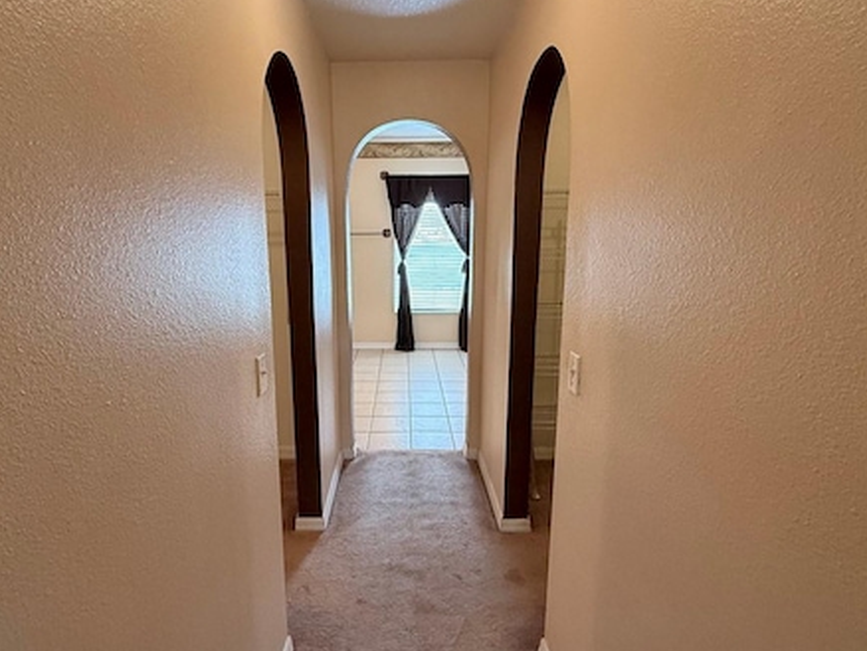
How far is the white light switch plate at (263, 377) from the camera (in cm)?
147.0
